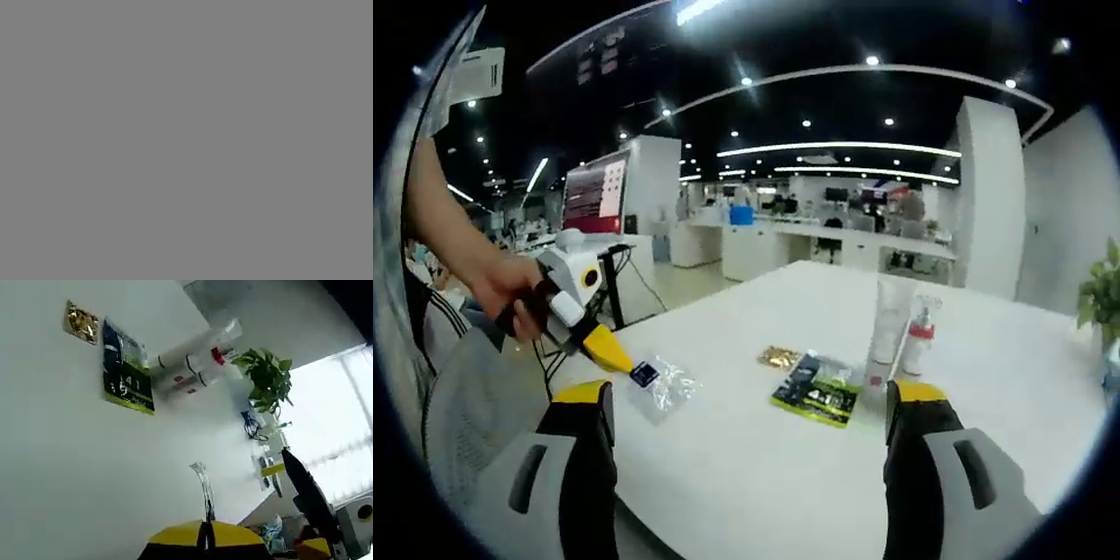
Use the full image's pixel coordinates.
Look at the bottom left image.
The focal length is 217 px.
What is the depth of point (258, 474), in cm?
99.7
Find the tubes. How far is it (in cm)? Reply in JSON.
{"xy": [194, 358], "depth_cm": 35.8}
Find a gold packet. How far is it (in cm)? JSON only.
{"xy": [82, 323], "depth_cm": 24.8}
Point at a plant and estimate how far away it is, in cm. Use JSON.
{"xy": [269, 377], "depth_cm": 111.5}
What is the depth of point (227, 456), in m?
0.655
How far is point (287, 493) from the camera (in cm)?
223.1
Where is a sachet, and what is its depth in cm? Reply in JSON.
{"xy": [124, 366], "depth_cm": 31.3}
